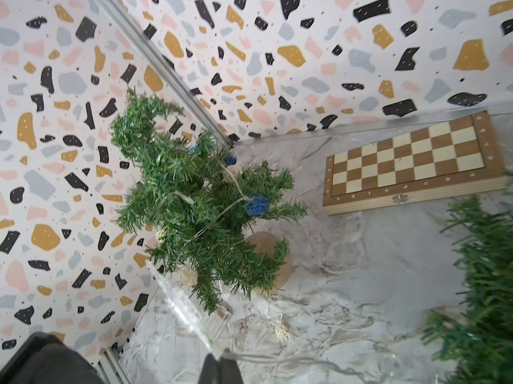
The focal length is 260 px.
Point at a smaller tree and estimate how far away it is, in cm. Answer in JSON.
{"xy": [196, 196], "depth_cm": 32.4}
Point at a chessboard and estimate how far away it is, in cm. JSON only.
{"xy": [439, 161], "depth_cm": 39.4}
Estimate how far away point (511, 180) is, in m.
0.35
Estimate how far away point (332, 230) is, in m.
0.48
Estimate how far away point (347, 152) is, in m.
0.51
